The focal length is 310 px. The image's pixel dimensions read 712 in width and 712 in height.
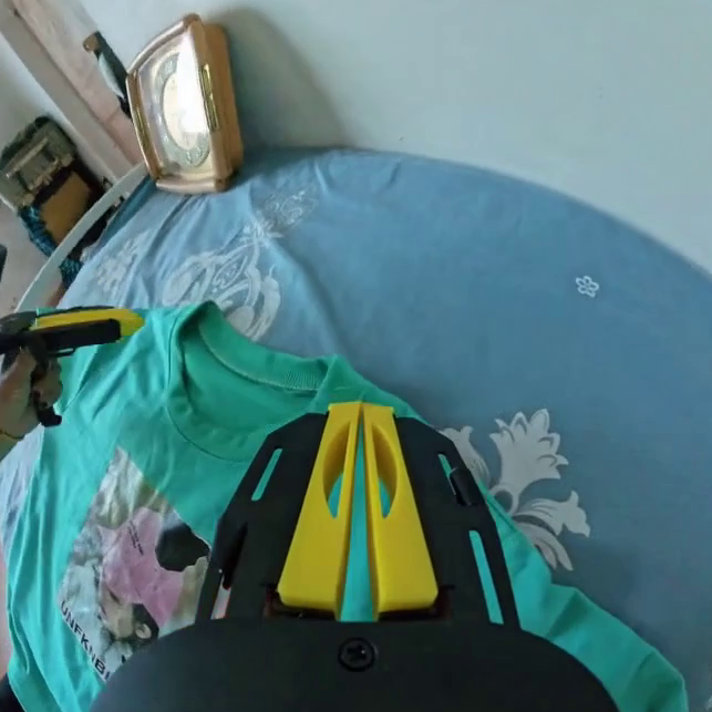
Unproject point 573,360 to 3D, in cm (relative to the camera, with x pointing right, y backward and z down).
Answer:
(18.8, -23.3, -0.3)

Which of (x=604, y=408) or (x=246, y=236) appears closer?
(x=604, y=408)

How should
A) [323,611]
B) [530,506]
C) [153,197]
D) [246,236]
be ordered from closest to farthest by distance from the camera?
[323,611] → [530,506] → [246,236] → [153,197]

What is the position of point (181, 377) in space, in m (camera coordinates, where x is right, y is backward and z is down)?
(-0.206, -0.333, 0.018)

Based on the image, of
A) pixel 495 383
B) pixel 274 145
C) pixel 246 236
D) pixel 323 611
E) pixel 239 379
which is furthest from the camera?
pixel 274 145

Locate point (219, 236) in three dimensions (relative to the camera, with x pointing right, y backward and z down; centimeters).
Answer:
(-22.6, -48.5, -20.8)

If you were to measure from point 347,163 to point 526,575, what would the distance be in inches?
23.22

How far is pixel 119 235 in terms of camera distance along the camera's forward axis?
0.704m

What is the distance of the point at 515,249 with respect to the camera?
0.305 m

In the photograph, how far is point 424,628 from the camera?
40 mm

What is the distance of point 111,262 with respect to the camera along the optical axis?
62.9cm

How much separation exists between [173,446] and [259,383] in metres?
0.124

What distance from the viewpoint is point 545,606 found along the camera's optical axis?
0.459 ft

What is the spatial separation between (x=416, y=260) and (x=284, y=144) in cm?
49.2

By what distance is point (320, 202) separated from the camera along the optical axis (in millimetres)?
439

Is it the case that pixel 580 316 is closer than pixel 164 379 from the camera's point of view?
Yes

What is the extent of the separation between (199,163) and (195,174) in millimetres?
42

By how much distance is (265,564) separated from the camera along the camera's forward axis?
56 millimetres

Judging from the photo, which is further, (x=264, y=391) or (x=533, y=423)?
(x=264, y=391)

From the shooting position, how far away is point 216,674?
1.19 inches

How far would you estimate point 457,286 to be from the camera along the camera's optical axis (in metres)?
0.299

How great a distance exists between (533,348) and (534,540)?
0.160 m

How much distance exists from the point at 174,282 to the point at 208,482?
35.1 centimetres
